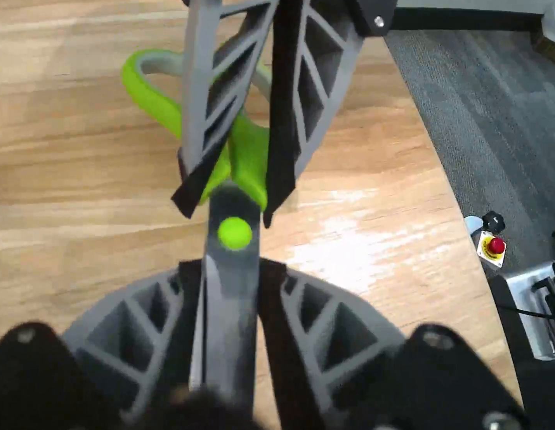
From the viewpoint of this photo, the spot at (x=472, y=10) is 1.50 meters away.
Between the spot at (x=552, y=25) and the spot at (x=447, y=6), the distance is 0.57 meters.
The camera is separated from the spot at (x=554, y=192) by 1.29 meters.
Measured in 3D, the distance from the spot at (x=94, y=134) to the spot at (x=554, y=192) is 1.54 meters.
As the crow flies, the spot at (x=519, y=267) to the spot at (x=472, y=10) is 1.10 meters.
When the spot at (x=519, y=267) and the spot at (x=447, y=6) are compared by distance to the camera, the closer is the spot at (x=519, y=267).
Of the spot at (x=533, y=401) and the spot at (x=94, y=134), the camera is farther from the spot at (x=533, y=401).
The depth at the spot at (x=552, y=25) is 1.55 meters.
